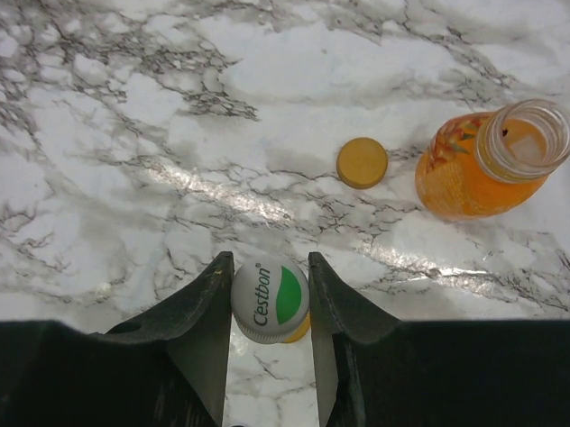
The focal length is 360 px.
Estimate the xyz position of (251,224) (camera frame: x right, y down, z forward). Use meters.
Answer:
(-0.028, 0.009, 0.290)

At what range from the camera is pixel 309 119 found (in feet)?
0.968

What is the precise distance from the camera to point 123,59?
0.320 metres

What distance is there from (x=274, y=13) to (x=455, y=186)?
216 mm

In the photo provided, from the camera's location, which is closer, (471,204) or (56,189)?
(471,204)

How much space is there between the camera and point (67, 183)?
1.023 feet

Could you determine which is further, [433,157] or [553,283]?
[553,283]

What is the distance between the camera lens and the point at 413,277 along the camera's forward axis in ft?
0.894

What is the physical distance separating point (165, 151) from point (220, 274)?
0.718ft

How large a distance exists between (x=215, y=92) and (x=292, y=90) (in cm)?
6.7

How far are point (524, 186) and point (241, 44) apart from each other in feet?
0.807

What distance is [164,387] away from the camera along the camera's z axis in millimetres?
61

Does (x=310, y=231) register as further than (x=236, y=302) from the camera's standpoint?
Yes

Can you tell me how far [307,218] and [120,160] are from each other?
0.171m

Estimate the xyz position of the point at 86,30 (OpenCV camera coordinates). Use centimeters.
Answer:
(-18.5, -17.1, 32.7)

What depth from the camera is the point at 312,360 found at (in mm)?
274

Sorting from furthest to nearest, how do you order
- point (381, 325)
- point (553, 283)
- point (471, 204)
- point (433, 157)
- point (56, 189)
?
point (56, 189) > point (553, 283) > point (433, 157) > point (471, 204) > point (381, 325)

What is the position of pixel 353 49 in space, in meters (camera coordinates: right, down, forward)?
(0.058, -0.139, 0.298)

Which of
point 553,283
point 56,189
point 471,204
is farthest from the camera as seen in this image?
point 56,189

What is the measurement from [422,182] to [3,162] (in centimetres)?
36.5

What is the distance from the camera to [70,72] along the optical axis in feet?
1.062

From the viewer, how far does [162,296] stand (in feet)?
0.957

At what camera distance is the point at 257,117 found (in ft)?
0.985
